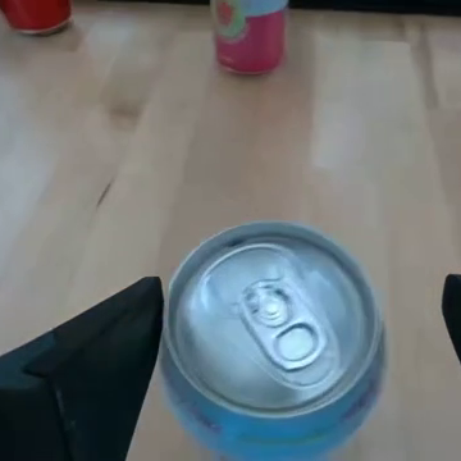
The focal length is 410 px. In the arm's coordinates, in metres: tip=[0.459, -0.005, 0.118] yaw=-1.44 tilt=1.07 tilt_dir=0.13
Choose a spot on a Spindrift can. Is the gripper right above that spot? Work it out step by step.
Spindrift can: pixel (274, 341)
Spot straight below the gripper: (298, 300)
Error right in the image ≈ -0.007 m
Error up in the image ≈ -0.014 m
Image right, in the arm's axes = (cos(yaw), sin(yaw)) = (cos(-1.44), sin(-1.44)) = (0.130, -0.991)
Image up, in the arm's axes = (-sin(yaw), cos(yaw)) = (0.991, 0.130)
Move = error right × image right + error up × image up = -0.007 × (0.130, -0.991) + (-0.014) × (0.991, 0.130) = (-0.015, 0.005) m
New position = tip + move = (0.459, -0.005) + (-0.015, 0.005) = (0.444, 0.000) m
Length of the move = √((-0.015)² + 0.005²) = 0.016 m
Lined up (within 0.02 m)? 0.016 < 0.02, so yes
